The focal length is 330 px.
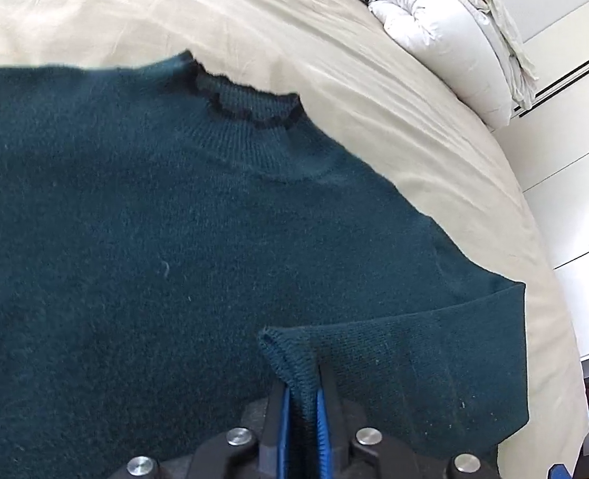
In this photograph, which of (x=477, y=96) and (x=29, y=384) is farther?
(x=477, y=96)

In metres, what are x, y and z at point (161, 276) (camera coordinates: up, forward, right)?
(-0.015, 0.134, -0.058)

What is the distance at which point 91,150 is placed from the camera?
0.463 ft

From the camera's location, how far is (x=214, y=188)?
0.18 m

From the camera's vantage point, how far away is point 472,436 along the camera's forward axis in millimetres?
179

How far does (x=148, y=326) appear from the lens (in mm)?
120

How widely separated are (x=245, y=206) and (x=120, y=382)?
4.52 inches

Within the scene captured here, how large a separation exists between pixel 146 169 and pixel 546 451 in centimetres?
62.1

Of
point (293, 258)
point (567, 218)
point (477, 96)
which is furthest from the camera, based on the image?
point (567, 218)

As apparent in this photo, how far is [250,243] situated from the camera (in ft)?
0.56

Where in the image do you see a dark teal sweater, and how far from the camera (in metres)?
(88,267), 0.115 metres

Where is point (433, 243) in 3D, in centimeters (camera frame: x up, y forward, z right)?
(-0.1, 28.5, 12.9)

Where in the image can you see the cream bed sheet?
(142,3)

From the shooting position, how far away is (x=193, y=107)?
0.20 metres

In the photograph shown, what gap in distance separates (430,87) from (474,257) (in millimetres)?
607

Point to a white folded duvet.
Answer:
(447, 24)

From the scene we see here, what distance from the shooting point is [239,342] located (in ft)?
0.46

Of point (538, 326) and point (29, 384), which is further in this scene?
point (538, 326)

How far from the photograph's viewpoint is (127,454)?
8.9 cm

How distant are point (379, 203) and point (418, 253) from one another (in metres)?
0.05
